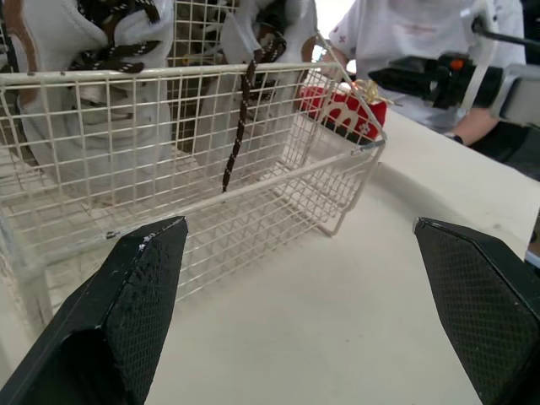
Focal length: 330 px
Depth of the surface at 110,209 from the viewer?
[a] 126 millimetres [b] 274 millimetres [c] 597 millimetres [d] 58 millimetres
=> b
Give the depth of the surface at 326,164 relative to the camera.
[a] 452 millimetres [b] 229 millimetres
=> b
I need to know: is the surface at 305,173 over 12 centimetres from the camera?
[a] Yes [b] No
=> a
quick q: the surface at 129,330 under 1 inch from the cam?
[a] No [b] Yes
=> a
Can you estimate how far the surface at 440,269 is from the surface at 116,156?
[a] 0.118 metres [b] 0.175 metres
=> b
